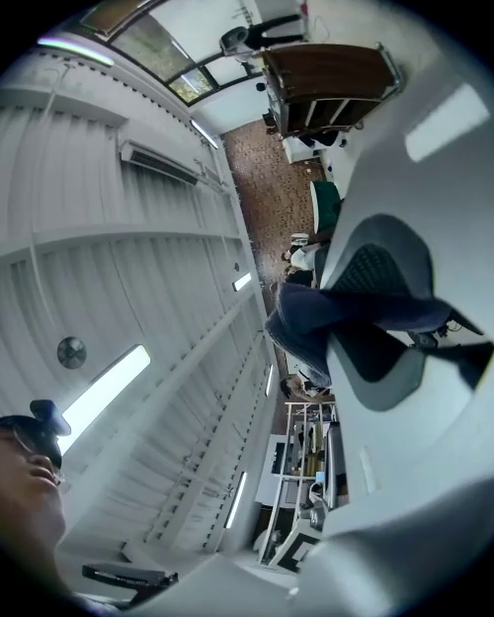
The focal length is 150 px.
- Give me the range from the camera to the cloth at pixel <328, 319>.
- It's about 90 mm away.
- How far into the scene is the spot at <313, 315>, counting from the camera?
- The depth is 90 mm.
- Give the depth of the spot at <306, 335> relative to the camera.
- Roughly 92 mm.
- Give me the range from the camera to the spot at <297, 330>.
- It's 91 mm away.
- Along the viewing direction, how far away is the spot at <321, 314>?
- Roughly 90 mm from the viewpoint.
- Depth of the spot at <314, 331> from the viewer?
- The depth is 92 mm.
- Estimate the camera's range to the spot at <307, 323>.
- I'd say 90 mm.
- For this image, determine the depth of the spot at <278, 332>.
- Approximately 94 mm.
